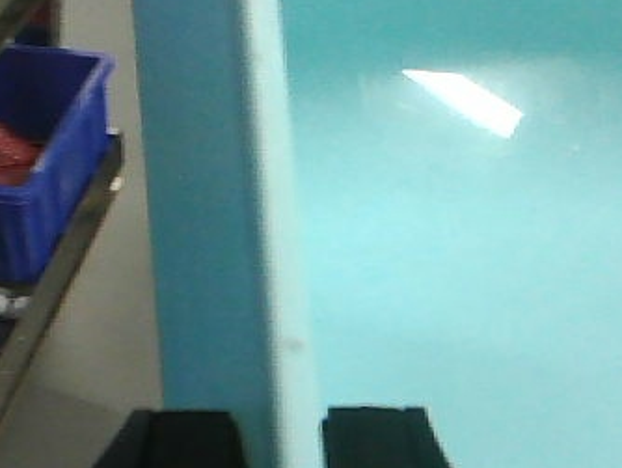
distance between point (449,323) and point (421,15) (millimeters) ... 80
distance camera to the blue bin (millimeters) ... 224
